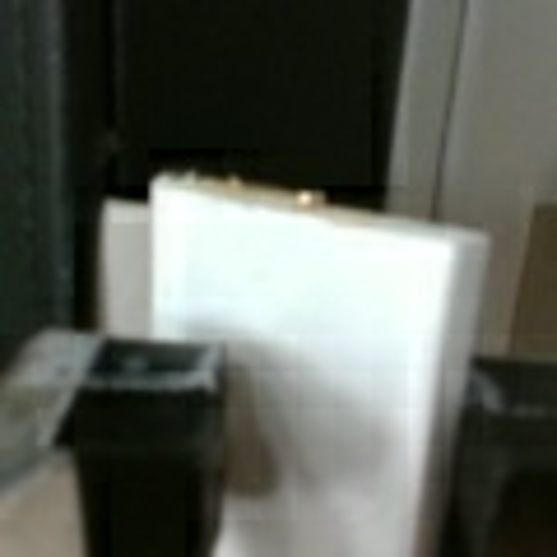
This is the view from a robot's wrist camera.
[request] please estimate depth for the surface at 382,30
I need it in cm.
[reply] Roughly 8.7 centimetres.
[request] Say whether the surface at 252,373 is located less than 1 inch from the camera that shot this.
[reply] No
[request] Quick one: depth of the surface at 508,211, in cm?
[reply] Close to 11.3 centimetres.
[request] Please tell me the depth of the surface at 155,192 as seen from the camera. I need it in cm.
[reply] Maybe 6.1 centimetres.
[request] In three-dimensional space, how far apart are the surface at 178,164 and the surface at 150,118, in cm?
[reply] ~0.6 centimetres
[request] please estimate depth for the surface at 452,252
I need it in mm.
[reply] 45 millimetres or so.
